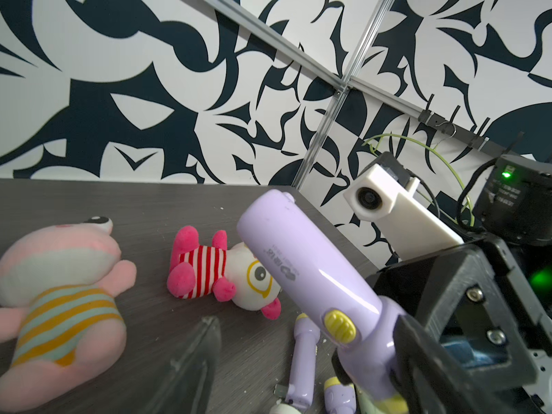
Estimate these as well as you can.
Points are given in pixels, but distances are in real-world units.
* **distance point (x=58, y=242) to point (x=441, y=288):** 37.2 cm
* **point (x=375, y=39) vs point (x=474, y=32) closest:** Point (x=474, y=32)
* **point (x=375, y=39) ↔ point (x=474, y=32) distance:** 30.3 cm
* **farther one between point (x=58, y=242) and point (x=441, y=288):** Point (x=58, y=242)
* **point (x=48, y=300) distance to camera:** 26.8 cm
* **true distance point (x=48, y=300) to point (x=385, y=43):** 99.4 cm
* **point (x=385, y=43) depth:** 74.9 cm
